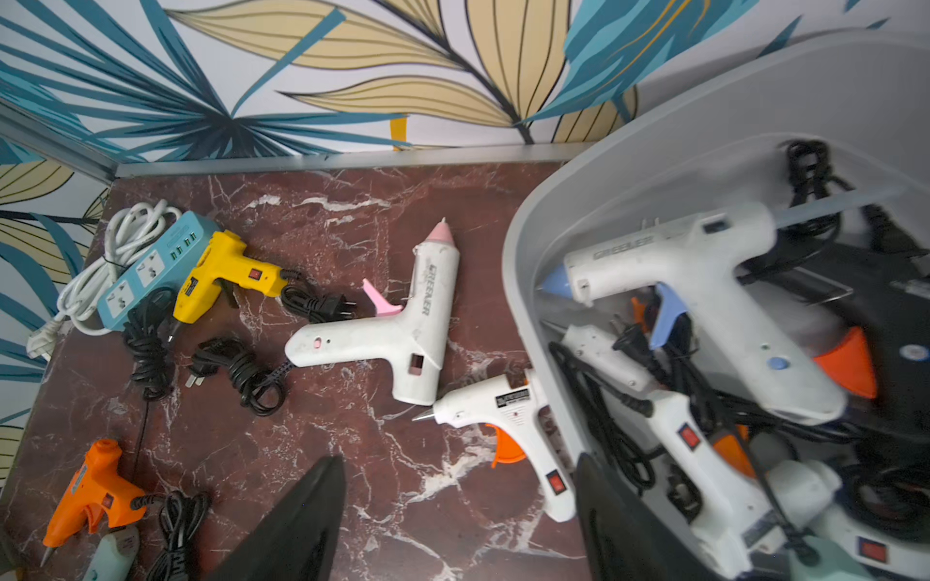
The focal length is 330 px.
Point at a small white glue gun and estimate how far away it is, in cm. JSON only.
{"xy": [502, 407], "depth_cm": 27.9}
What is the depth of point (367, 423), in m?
0.32
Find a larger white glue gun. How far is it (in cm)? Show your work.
Location: (398, 328)
Edge pixels: (363, 285), (438, 381)
Apparent size = sqrt((438 - 363)**2 + (381 - 285)**2) = 122 px
Physical size ~ 11.4 cm
Distance from the camera = focal length * physical size / apparent size = 330 * 11.4 / 122 = 30.8 cm
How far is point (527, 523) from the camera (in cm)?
27.5
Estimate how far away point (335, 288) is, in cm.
36.8
